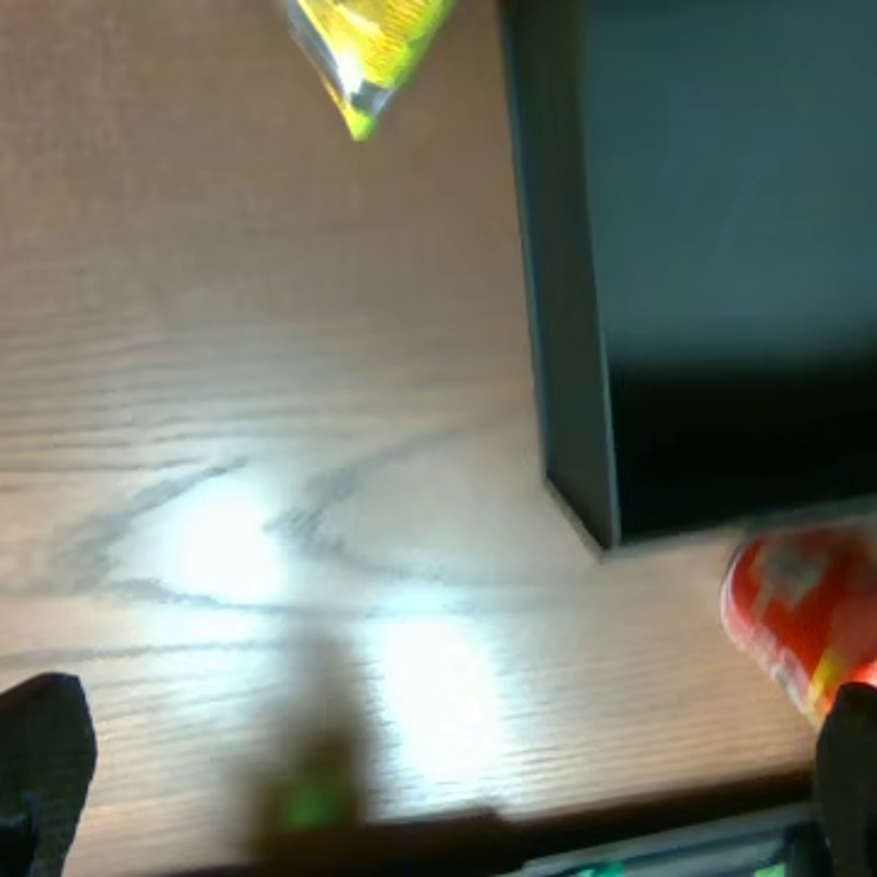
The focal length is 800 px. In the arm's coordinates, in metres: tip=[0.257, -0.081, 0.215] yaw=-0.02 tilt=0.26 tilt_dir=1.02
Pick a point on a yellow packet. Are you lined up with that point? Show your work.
Yellow packet: pixel (364, 37)
Spot straight below the gripper: (372, 391)
Offset right in the image ≈ -0.002 m
Offset up in the image ≈ 0.120 m
Image right, in the arm's axes = (cos(yaw), sin(yaw)) = (cos(-0.02), sin(-0.02)) = (1.000, -0.020)
Image up, in the arm's axes = (-sin(yaw), cos(yaw)) = (0.020, 1.000)
Move = offset right · image right + offset up · image up = -0.002 · (1.000, -0.020) + 0.120 · (0.020, 1.000) = (0.000, 0.120) m
Target = tip + move = (0.257, -0.081) + (0.000, 0.120) = (0.257, 0.039) m
Distance to move = √(0.000² + 0.120²) = 0.120 m
Lined up (within 0.02 m)? 0.120 ≥ 0.02, so no
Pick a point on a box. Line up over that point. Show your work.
Box: pixel (851, 186)
Spot straight below the gripper: (372, 391)
Offset right in the image ≈ 0.189 m
Offset up in the image ≈ 0.082 m
Image right, in the arm's axes = (cos(yaw), sin(yaw)) = (cos(-0.02), sin(-0.02)) = (1.000, -0.020)
Image up, in the arm's axes = (-sin(yaw), cos(yaw)) = (0.020, 1.000)
Move = offset right · image right + offset up · image up = 0.189 · (1.000, -0.020) + 0.082 · (0.020, 1.000) = (0.191, 0.078) m
Target = tip + move = (0.257, -0.081) + (0.191, 0.078) = (0.448, -0.003) m
Distance to move = √(0.191² + 0.078²) = 0.206 m
Lined up to begin with (within 0.02 m)? 0.206 ≥ 0.02, so no
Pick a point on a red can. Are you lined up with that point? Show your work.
Red can: pixel (836, 624)
Spot straight below the gripper: (372, 391)
Offset right in the image ≈ 0.162 m
Offset up in the image ≈ -0.074 m
Image right, in the arm's axes = (cos(yaw), sin(yaw)) = (cos(-0.02), sin(-0.02)) = (1.000, -0.020)
Image up, in the arm's axes = (-sin(yaw), cos(yaw)) = (0.020, 1.000)
Move = offset right · image right + offset up · image up = 0.162 · (1.000, -0.020) + (-0.074) · (0.020, 1.000) = (0.161, -0.077) m
Target = tip + move = (0.257, -0.081) + (0.161, -0.077) = (0.418, -0.158) m
Distance to move = √(0.161² + (-0.077)²) = 0.178 m
Lined up (within 0.02 m)? 0.178 ≥ 0.02, so no
